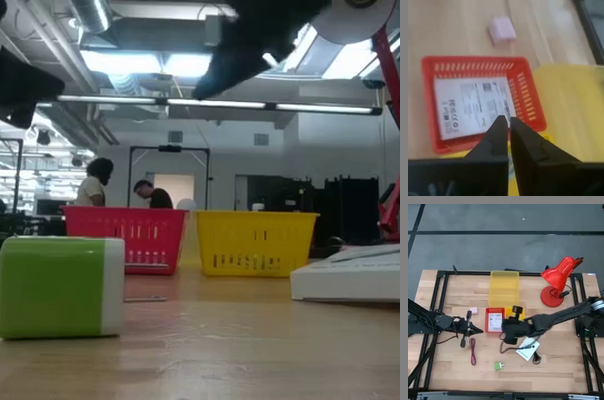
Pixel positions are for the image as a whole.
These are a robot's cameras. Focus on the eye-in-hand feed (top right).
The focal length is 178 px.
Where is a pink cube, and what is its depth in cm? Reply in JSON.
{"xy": [502, 28], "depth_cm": 31.8}
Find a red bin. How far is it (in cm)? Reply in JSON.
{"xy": [475, 65], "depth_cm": 25.1}
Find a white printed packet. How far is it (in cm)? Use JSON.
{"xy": [472, 106], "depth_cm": 25.6}
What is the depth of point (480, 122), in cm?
25.3
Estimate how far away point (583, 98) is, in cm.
38.5
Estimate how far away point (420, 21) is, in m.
0.287
